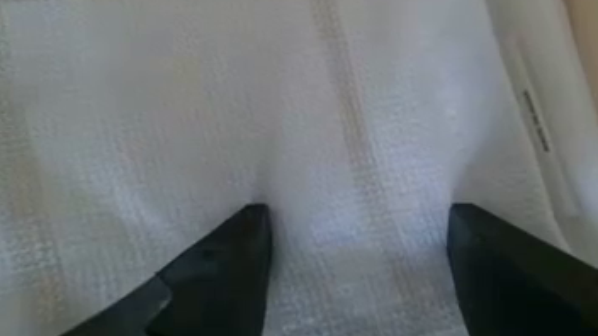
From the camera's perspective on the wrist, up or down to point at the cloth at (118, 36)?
Up, in its own frame.
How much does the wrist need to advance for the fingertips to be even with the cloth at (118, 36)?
Still 1cm.
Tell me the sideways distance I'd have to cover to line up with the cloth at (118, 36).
I'd say 5cm left.
